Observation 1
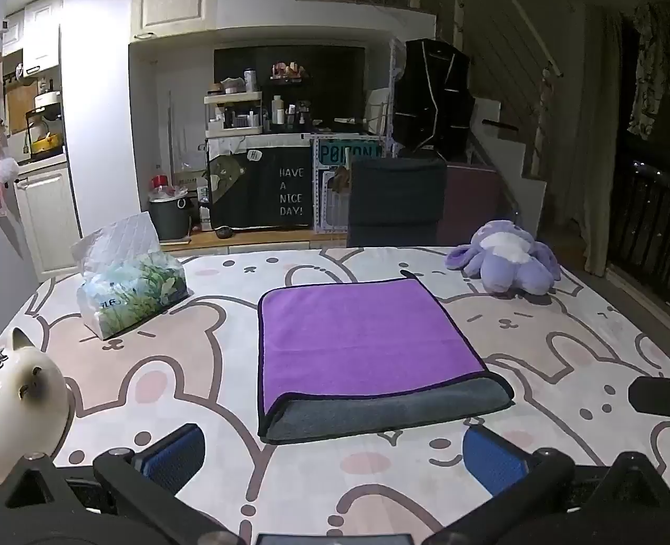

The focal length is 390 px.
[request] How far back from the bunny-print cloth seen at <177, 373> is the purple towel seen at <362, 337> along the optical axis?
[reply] In this image, the purple towel seen at <362, 337> is behind the bunny-print cloth seen at <177, 373> by roughly 7.9 centimetres.
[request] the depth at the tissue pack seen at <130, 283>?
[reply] The distance from the camera to the tissue pack seen at <130, 283> is 54.9 centimetres.
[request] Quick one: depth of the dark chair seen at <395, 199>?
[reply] The distance between the lens and the dark chair seen at <395, 199> is 146.6 centimetres.
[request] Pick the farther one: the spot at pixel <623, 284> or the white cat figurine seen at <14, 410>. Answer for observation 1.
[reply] Comparing how far the spot at pixel <623, 284> and the white cat figurine seen at <14, 410> are from the camera, the farther is the spot at pixel <623, 284>.
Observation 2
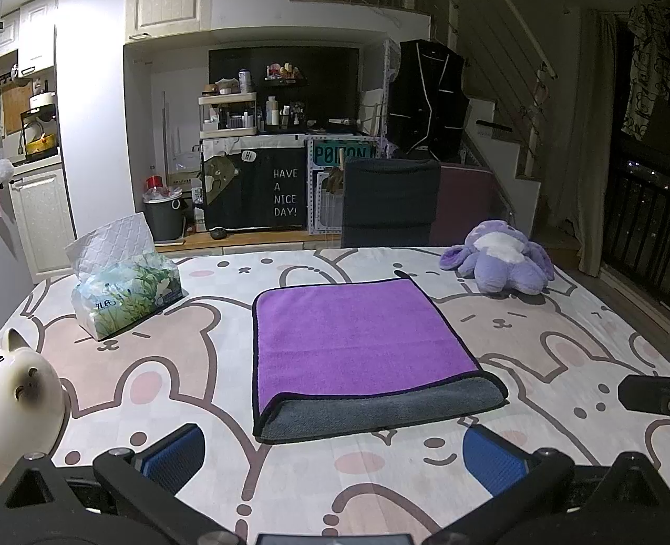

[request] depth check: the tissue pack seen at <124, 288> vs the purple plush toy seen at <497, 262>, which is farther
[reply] In this photo, of the tissue pack seen at <124, 288> and the purple plush toy seen at <497, 262>, the more distant one is the purple plush toy.
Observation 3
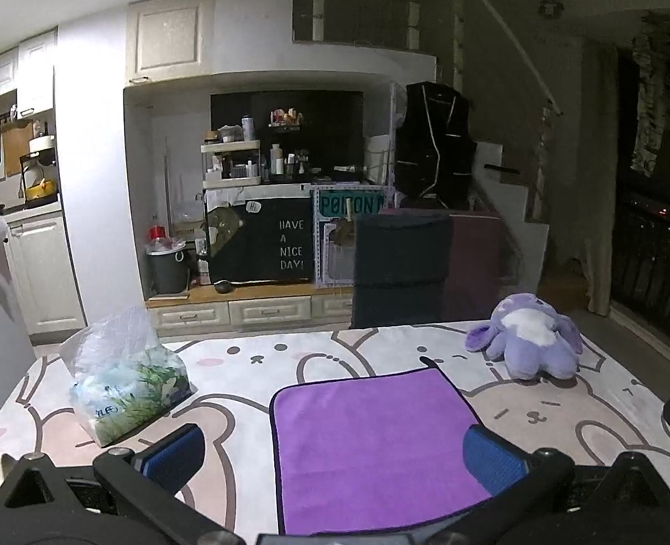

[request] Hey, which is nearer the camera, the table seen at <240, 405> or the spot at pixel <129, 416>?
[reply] Of the two, the table seen at <240, 405> and the spot at pixel <129, 416>, the one nearest the camera is the spot at pixel <129, 416>.
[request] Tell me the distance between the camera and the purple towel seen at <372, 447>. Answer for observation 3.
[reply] The purple towel seen at <372, 447> lies at roughly 46.9 centimetres from the camera.
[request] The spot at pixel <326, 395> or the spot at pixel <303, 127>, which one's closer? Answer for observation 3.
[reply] Depth-wise, of the spot at pixel <303, 127> and the spot at pixel <326, 395>, the nearer is the spot at pixel <326, 395>.
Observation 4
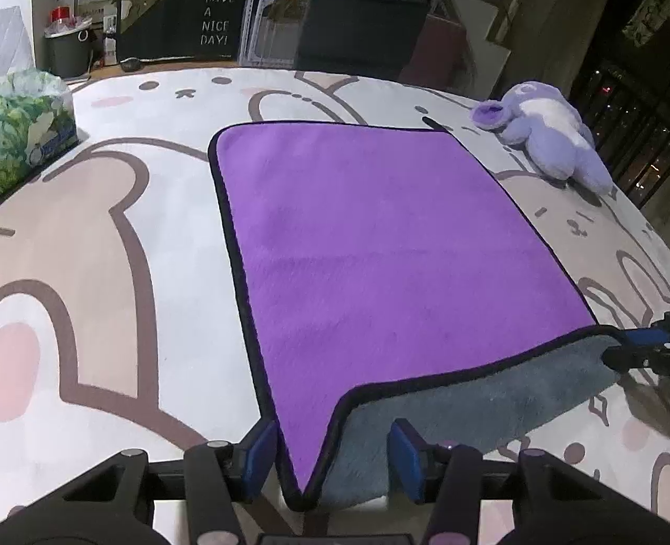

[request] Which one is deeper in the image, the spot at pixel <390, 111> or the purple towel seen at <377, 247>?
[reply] In this photo, of the purple towel seen at <377, 247> and the spot at pixel <390, 111>, the more distant one is the spot at pixel <390, 111>.
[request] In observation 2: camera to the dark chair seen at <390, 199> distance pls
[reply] In camera coordinates, the dark chair seen at <390, 199> has a depth of 147.1 centimetres.
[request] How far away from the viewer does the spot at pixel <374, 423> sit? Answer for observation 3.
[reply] The estimated depth of the spot at pixel <374, 423> from the camera is 51.3 centimetres.
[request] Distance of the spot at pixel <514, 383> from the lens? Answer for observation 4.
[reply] Relative to the camera, the spot at pixel <514, 383> sits at a depth of 21.5 centimetres.
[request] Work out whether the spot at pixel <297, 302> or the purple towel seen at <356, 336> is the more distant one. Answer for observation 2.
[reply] When the spot at pixel <297, 302> and the purple towel seen at <356, 336> are compared by camera distance, the farther is the spot at pixel <297, 302>.
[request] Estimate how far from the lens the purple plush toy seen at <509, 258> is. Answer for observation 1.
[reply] The purple plush toy seen at <509, 258> is at a depth of 69.4 centimetres.
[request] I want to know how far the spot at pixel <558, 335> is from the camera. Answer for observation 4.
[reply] The camera sees the spot at pixel <558, 335> at a depth of 27.0 centimetres.
